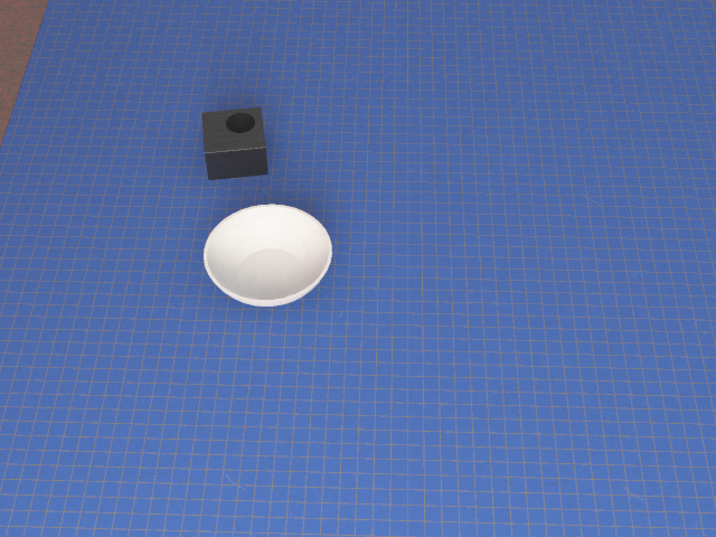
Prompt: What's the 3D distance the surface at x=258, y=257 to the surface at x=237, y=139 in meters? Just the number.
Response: 0.133

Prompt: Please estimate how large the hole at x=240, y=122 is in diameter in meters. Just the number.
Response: 0.030

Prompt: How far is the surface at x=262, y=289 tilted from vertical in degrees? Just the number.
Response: 90

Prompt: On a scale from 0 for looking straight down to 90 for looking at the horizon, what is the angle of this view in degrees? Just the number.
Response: 39

